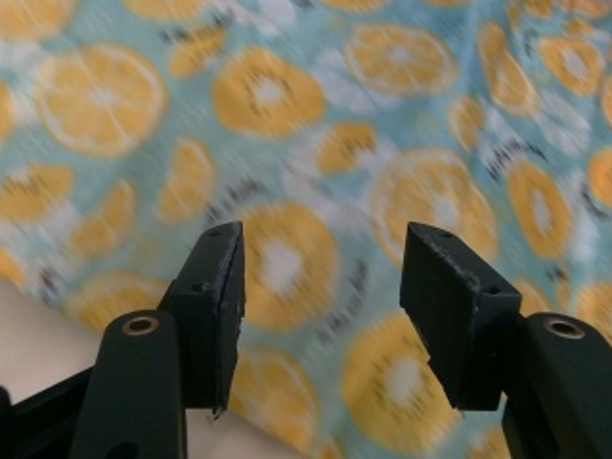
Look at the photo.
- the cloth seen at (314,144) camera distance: 22.3 centimeters
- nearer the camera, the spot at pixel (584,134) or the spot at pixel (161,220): The spot at pixel (161,220)
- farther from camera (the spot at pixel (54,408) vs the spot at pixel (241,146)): The spot at pixel (241,146)
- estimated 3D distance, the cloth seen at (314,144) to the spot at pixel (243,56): 7.0 centimeters
